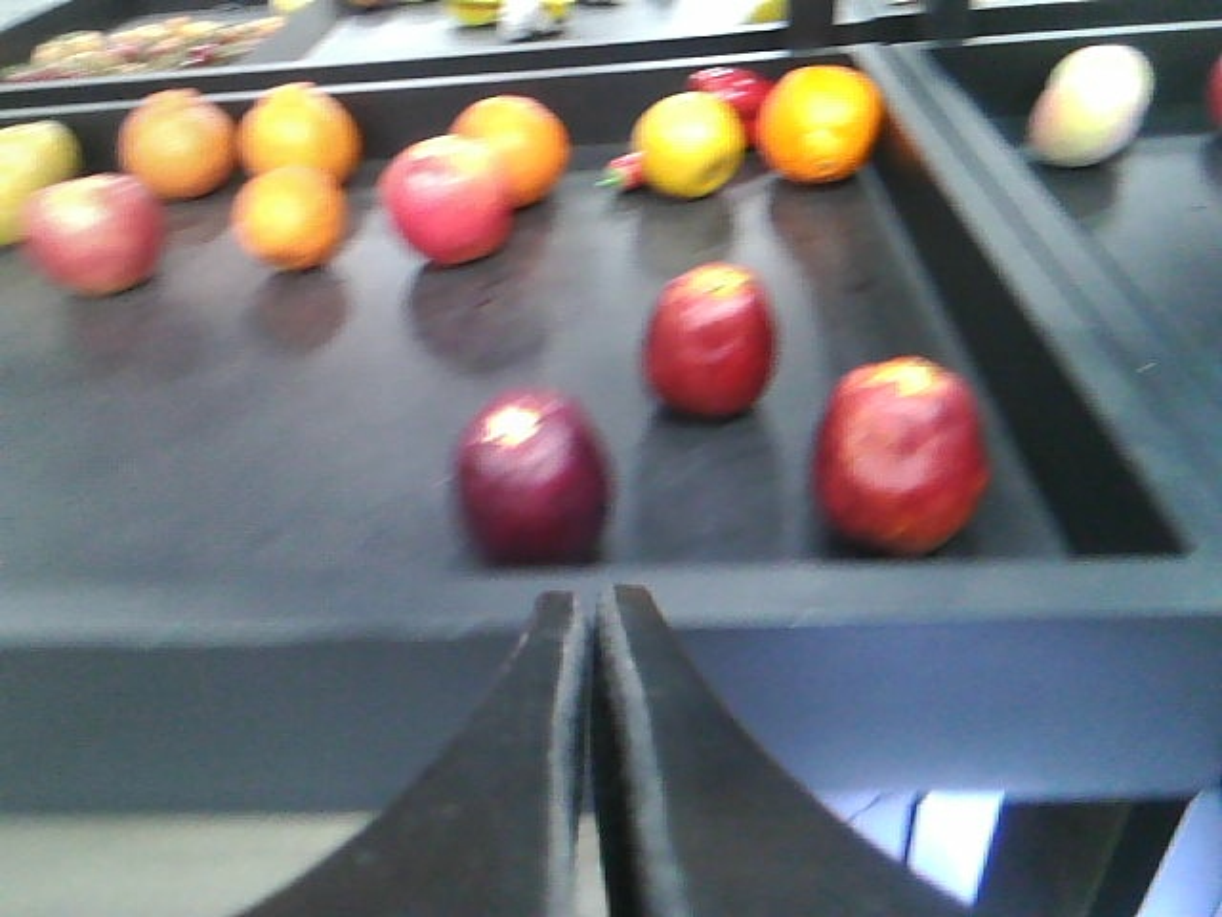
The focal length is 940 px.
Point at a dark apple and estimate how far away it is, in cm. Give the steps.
Location: (531, 480)
Edges: (455, 478), (608, 478)
Apparent size = 608 − 455 = 153 px
Physical size ≈ 7.0 cm
Distance from the camera = focal length × physical size / apparent size = 940 × 7.0 / 153 = 43.0 cm
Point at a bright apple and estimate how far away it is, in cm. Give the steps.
Location: (902, 457)
Edges: (875, 548), (933, 362)
Apparent size = √((933 − 875)² + (548 − 362)²) = 195 px
Physical size ≈ 8.7 cm
Distance from the camera = focal length × physical size / apparent size = 940 × 8.7 / 195 = 41.9 cm
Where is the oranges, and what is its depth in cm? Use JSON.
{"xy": [296, 134], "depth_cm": 86.4}
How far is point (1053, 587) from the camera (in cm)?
32.3
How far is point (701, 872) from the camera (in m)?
0.062
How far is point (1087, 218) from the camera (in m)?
0.705
